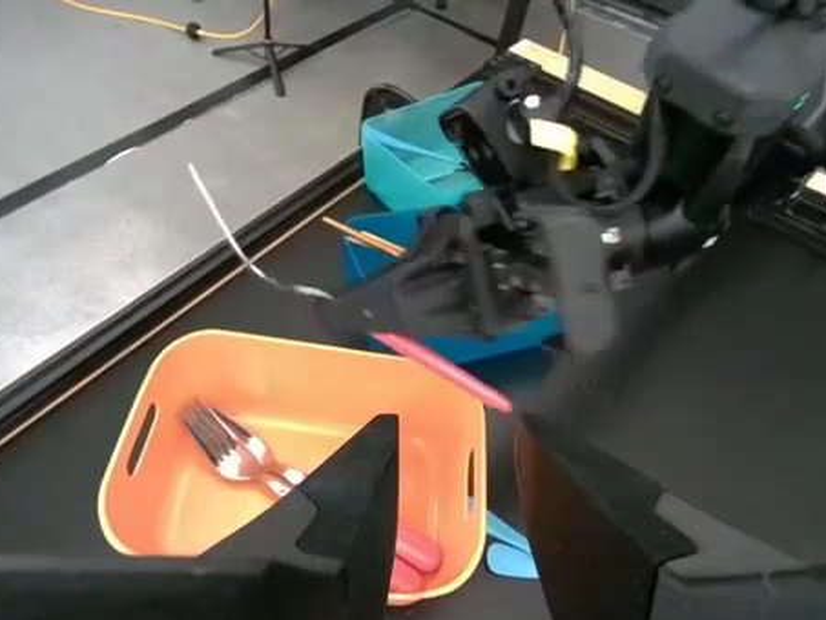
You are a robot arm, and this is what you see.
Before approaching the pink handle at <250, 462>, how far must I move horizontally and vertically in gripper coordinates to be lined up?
4.4 in to the left; 6.2 in down
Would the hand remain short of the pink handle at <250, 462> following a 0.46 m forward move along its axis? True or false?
false
